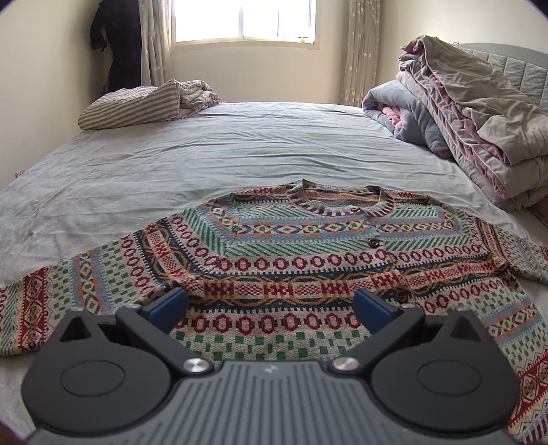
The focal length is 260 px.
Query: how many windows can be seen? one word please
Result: one
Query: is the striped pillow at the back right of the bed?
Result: no, it's at the back left
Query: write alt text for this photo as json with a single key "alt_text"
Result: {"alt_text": "a patterned knit garment spread out on a grey bed, with a black gripper in the foreground and bedding piled at the back right"}
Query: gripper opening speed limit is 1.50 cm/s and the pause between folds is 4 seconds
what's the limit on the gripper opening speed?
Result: the gripper opening speed limit is 1.50 cm/s.
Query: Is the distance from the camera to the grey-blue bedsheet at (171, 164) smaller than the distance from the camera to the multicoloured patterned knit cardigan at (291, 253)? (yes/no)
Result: no
